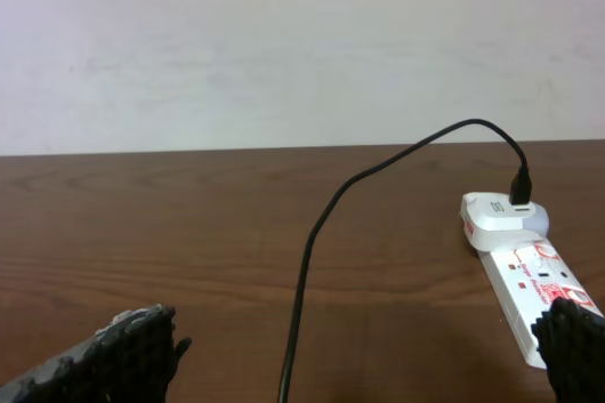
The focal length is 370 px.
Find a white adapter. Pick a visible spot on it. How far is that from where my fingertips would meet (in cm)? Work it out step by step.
Where the fingertips would meet: pixel (348, 339), depth ≈ 9.5 cm
White adapter: pixel (531, 277), depth ≈ 30.3 cm
Ahead = object depth - fingertip depth = 30.3 - 9.5 = 20.8 cm
Right of the fingertips ≈ 15.0 cm
Down from the fingertips ≈ 2.6 cm
Total distance = √(ahead² + right² + down²) = √(20.8² + 15.0² + 2.6²) = 25.8 cm
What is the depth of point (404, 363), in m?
0.272
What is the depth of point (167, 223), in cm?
45.2
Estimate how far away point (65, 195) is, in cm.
53.1
